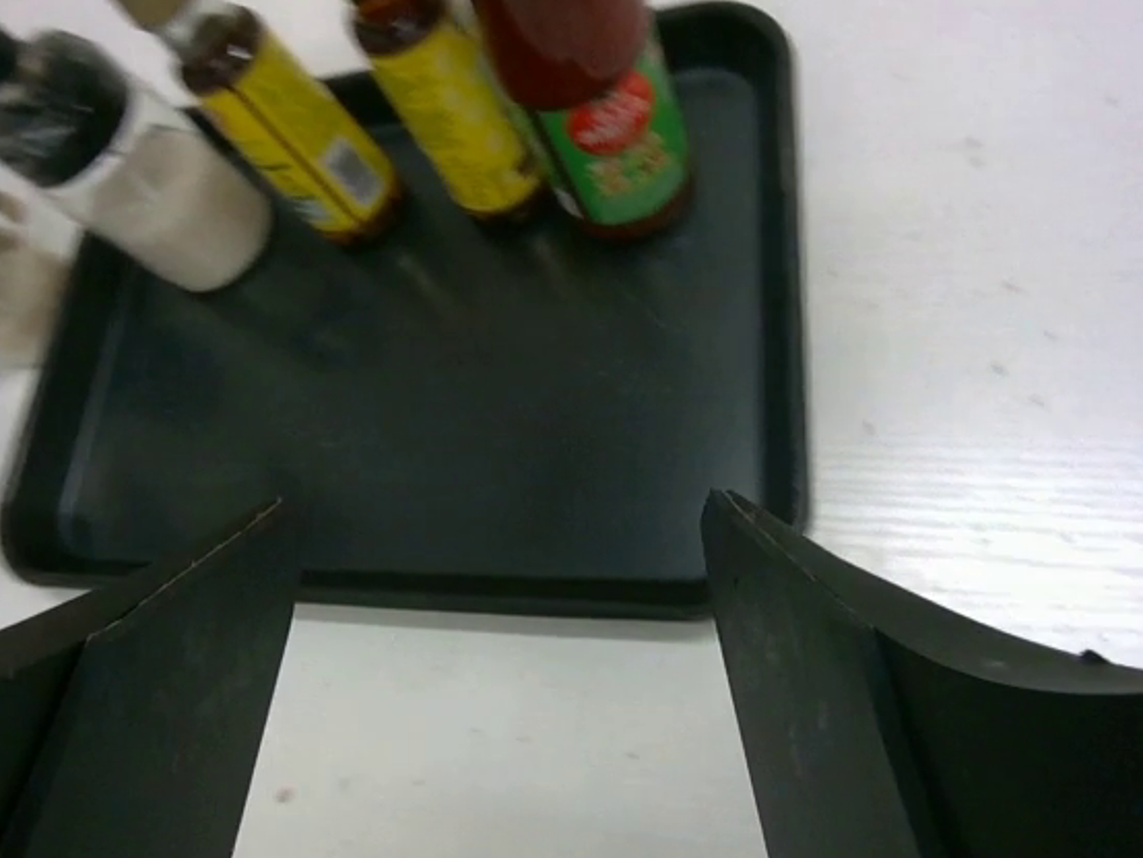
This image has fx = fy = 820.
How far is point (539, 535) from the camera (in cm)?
29.1
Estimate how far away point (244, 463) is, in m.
0.347
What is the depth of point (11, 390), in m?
0.414
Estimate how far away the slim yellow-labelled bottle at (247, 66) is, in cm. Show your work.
Physical size ≈ 3.6 cm
Endpoints: (204, 109), (277, 39)
Apparent size = √((277 − 204)² + (109 − 39)²) = 101 px
Distance = focal length × physical size / apparent size = 820 × 3.6 / 101 = 29.2 cm
